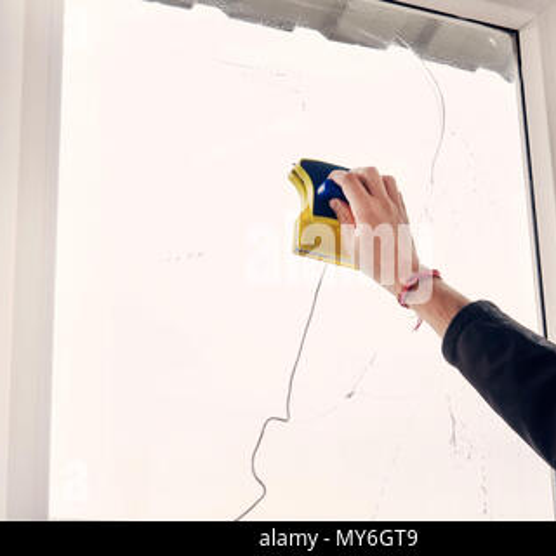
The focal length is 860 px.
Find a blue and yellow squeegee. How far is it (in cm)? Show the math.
Position in the image: (318, 212)
Edge pixels: (311, 160), (325, 261)
Apparent size = √((325 − 311)² + (261 − 160)²) = 102 px
Actual size ≈ 11.5 cm
Depth = focal length × actual size / apparent size = 860 × 11.5 / 102 = 97.0 cm
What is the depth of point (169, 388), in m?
0.947
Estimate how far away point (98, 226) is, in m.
0.939
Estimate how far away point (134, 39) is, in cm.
98.9
